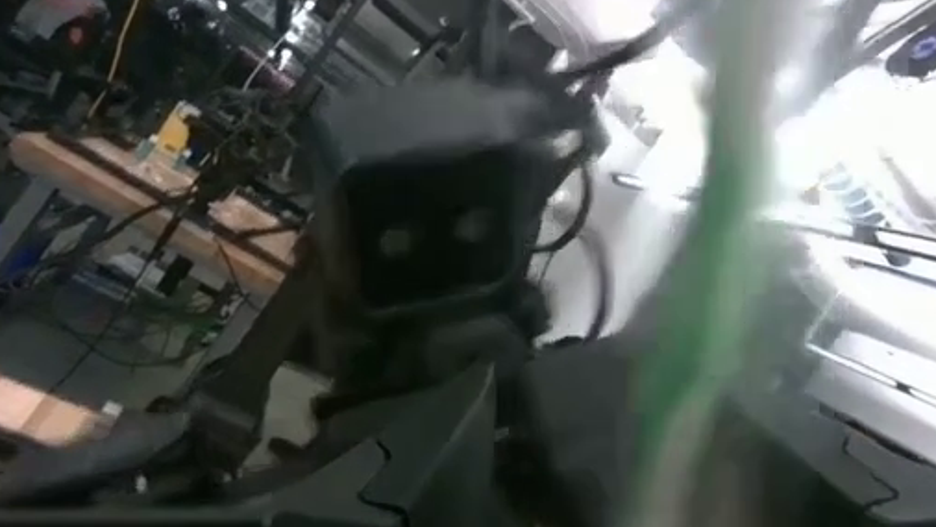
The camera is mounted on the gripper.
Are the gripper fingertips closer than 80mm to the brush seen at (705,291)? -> Yes
